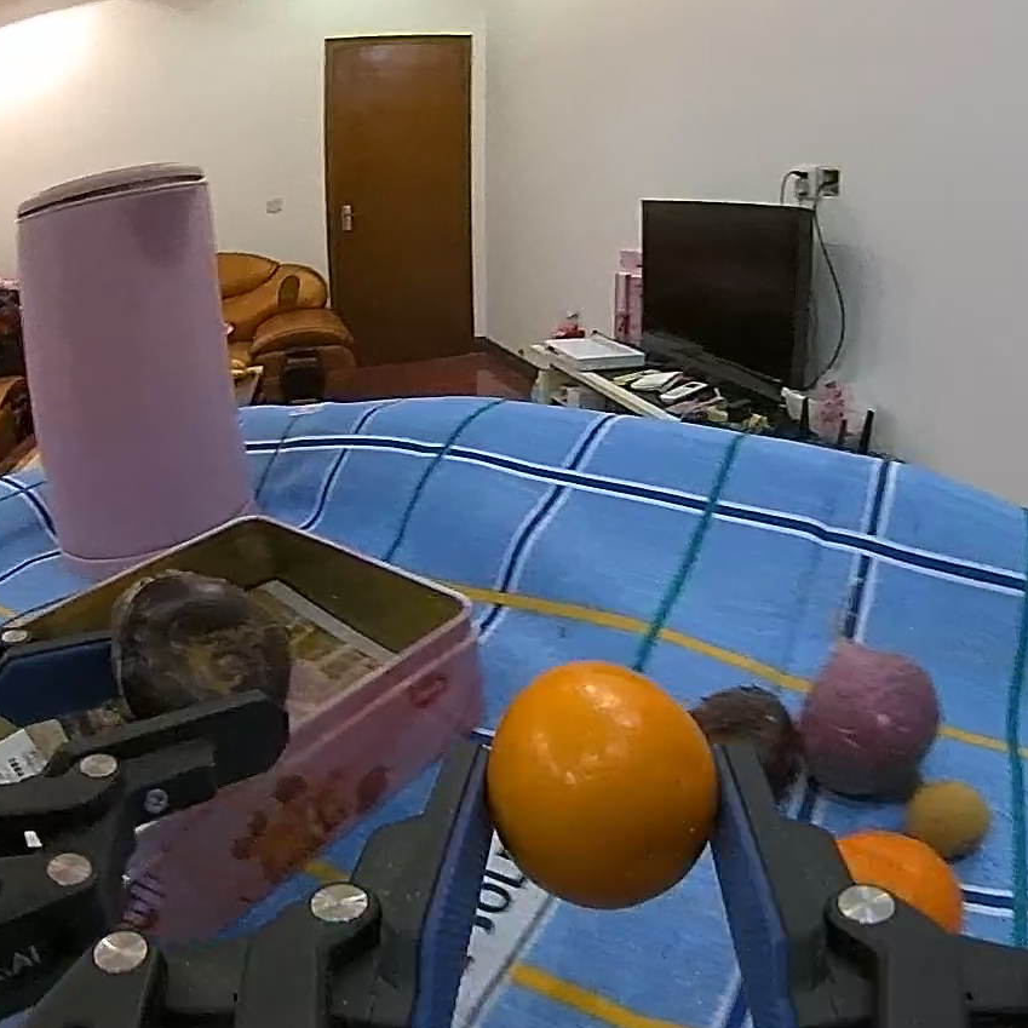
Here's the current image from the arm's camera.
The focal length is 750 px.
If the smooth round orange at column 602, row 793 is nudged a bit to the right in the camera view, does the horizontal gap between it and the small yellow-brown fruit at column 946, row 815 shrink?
Yes
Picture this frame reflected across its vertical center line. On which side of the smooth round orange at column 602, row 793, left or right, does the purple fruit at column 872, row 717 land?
Left
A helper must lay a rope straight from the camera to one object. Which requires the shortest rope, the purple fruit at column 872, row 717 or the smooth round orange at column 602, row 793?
The smooth round orange
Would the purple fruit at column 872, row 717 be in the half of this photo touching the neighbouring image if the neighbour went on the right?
Yes
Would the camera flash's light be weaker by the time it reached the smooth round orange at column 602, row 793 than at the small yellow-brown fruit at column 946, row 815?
No
